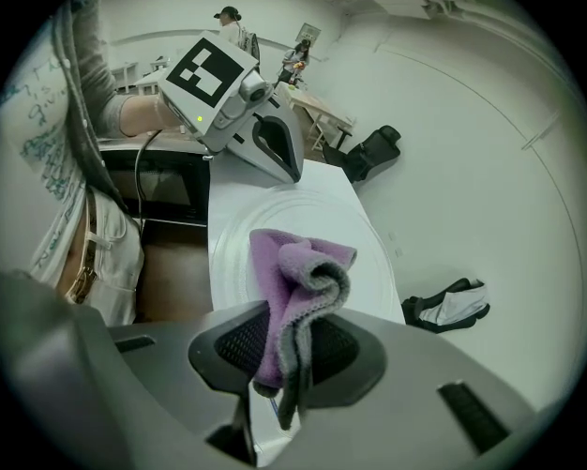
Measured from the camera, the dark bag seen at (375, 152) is 146.4 centimeters away.
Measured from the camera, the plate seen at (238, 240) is 14.1 centimeters away.
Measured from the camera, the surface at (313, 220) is 19.6 centimeters away.
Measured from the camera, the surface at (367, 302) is 17.4 centimeters away.
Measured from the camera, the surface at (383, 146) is 138.2 centimeters away.
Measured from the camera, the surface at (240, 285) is 13.0 centimeters away.
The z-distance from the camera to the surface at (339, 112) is 211.0 centimeters.
